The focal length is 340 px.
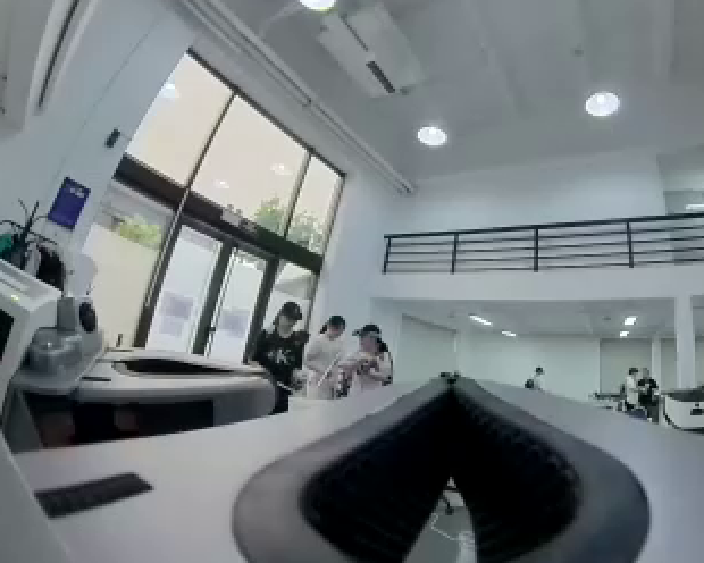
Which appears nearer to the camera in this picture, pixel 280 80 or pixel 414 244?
pixel 280 80

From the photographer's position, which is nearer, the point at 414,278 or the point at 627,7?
the point at 627,7

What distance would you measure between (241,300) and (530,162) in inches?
203.40

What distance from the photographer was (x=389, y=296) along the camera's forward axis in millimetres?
6279

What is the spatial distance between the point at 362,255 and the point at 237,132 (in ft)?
9.355

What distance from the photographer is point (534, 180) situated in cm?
504.6

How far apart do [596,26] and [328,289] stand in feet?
18.645

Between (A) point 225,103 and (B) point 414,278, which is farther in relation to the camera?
(B) point 414,278

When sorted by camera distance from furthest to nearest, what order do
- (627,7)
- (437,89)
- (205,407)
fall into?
(437,89) > (627,7) > (205,407)

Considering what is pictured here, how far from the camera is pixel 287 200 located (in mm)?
5332

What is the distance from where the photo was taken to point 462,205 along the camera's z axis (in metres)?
5.813

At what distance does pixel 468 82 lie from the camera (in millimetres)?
4739

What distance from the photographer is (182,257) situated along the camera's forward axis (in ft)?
14.347

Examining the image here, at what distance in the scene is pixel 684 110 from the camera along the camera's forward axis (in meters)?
3.260

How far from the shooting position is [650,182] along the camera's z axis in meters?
3.771

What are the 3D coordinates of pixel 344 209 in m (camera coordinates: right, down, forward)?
(-0.161, -1.205, 5.889)

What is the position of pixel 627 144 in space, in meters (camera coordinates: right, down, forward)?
(4.287, -2.094, 3.948)

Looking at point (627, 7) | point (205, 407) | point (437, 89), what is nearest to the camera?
point (205, 407)

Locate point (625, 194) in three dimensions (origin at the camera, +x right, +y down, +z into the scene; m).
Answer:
(4.129, -1.232, 4.015)

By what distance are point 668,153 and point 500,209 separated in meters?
3.023

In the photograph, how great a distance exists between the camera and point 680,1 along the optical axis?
209.2 cm

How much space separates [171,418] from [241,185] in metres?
5.015

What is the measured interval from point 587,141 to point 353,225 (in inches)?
170.25
